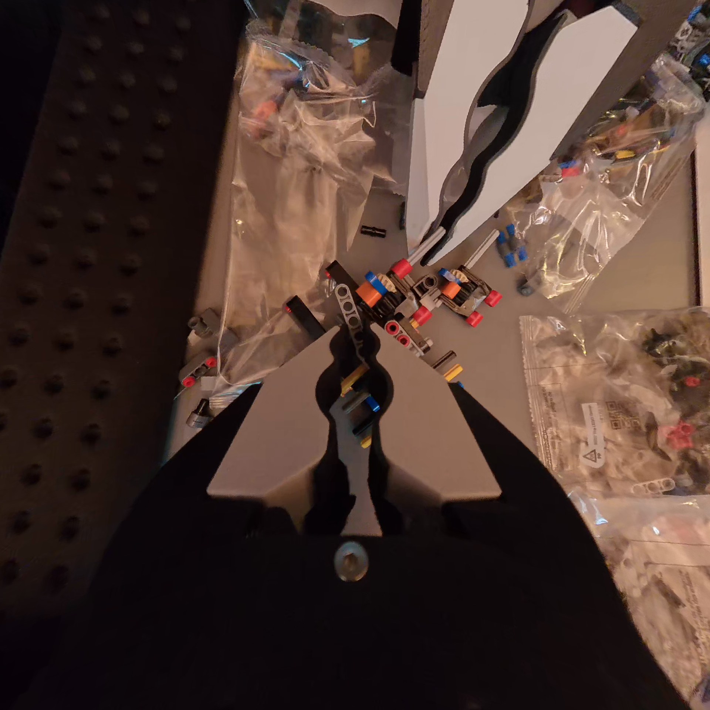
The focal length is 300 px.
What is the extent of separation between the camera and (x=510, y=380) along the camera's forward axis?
0.186 metres

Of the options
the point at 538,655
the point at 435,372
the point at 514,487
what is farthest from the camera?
the point at 435,372

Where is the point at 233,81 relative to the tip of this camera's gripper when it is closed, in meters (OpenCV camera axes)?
(-0.080, -0.163, 0.042)

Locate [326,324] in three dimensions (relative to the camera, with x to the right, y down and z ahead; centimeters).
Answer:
(-1.7, -1.9, 18.1)

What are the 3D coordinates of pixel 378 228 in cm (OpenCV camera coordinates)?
(1.5, -8.0, 18.8)

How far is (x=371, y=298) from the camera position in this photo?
0.482 ft

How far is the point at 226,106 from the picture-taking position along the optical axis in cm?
19.0

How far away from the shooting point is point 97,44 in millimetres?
174

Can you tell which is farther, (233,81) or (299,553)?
(233,81)

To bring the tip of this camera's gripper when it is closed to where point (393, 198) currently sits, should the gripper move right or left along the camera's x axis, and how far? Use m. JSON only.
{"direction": "right", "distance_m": 0.025}

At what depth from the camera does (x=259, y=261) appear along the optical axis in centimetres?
18.5

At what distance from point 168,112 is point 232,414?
19.4cm

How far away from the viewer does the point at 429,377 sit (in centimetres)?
9.8

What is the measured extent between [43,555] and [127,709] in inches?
6.40

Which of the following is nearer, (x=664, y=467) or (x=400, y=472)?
(x=400, y=472)

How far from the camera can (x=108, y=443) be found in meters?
0.147

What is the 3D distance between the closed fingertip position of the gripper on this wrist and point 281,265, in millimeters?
70

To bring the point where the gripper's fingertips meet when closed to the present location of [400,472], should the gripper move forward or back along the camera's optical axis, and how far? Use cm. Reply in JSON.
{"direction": "back", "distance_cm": 8.4}

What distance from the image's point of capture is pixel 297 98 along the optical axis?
0.616 feet

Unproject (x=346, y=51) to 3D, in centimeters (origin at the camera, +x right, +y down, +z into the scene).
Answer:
(-0.6, -20.0, 19.7)

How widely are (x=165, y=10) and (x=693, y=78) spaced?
36.1 cm

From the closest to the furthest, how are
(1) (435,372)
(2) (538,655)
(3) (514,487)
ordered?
(2) (538,655)
(3) (514,487)
(1) (435,372)

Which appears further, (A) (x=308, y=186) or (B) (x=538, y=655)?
(A) (x=308, y=186)

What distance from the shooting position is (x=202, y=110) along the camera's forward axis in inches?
7.00

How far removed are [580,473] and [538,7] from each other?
0.223 m

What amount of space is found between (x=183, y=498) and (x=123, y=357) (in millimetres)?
126

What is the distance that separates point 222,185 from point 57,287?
10.7 cm
